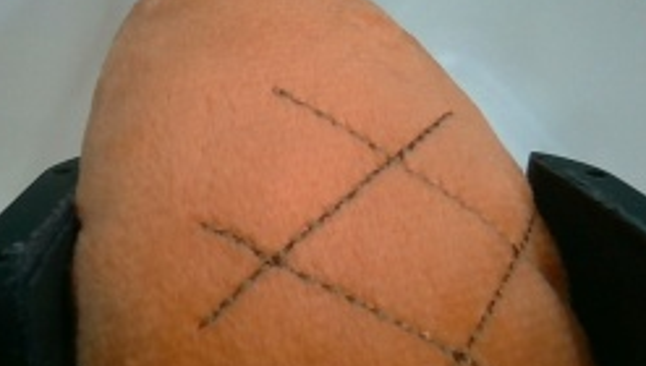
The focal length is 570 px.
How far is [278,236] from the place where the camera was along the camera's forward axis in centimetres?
6.5

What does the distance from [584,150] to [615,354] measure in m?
0.205

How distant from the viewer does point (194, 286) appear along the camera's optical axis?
0.206 ft

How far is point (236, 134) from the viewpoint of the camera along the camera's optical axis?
0.227ft

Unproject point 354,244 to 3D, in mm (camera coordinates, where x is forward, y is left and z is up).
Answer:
(67, -3, -7)

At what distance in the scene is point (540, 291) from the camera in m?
0.076

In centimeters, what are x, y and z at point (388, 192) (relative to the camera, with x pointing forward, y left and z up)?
(7.1, -0.8, -0.1)

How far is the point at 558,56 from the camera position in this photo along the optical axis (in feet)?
0.825

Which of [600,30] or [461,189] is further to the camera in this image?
[600,30]

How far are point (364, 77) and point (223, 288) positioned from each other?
0.034 m

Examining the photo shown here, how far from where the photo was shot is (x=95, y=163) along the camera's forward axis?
7.5 centimetres

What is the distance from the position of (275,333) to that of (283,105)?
0.091 ft

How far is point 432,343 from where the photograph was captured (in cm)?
6.6

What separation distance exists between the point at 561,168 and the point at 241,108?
0.051m

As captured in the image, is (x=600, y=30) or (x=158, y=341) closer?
(x=158, y=341)

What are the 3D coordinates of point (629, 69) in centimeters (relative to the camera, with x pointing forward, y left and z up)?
(23.2, -12.0, 4.5)

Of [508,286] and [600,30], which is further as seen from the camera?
[600,30]

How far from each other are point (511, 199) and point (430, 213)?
0.015m

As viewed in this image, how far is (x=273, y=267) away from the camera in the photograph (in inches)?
2.51

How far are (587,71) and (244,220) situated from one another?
223 mm

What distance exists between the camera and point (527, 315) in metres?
0.072
